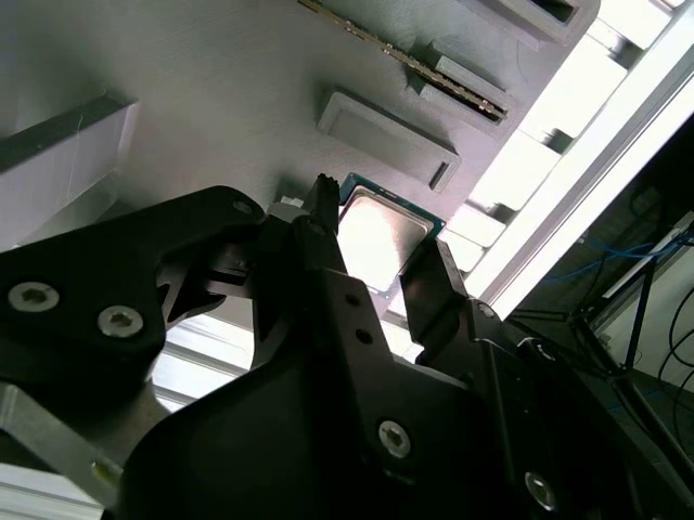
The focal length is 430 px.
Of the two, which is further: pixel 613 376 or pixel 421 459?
pixel 613 376

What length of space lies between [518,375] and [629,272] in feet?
3.51

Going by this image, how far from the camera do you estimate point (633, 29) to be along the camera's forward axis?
165 mm

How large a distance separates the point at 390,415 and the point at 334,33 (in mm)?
141

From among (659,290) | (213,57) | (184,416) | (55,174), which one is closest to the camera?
(184,416)

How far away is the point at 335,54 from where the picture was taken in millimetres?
163

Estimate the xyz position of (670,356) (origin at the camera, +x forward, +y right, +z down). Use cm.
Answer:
(126.6, 96.9, 30.0)

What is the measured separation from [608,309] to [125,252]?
53.69 inches

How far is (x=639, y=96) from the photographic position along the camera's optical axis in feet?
0.59

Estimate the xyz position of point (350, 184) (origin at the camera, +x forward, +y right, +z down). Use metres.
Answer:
(0.147, 0.002, -0.025)

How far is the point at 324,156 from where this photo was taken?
18.4cm

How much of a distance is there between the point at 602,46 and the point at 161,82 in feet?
0.57

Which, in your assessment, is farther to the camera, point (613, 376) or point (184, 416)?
point (613, 376)

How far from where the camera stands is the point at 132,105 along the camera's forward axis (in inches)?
6.69

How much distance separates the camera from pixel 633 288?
113.6 cm

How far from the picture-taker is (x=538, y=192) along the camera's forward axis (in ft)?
0.66

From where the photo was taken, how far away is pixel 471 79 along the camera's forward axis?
147 millimetres

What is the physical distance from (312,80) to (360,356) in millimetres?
126

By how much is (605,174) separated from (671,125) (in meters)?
0.03

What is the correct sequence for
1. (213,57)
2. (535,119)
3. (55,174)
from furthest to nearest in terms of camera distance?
(535,119)
(213,57)
(55,174)

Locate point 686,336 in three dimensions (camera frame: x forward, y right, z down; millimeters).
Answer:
(1214, 976, 229)

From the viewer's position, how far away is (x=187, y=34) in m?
0.16

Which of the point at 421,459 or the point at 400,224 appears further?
the point at 400,224
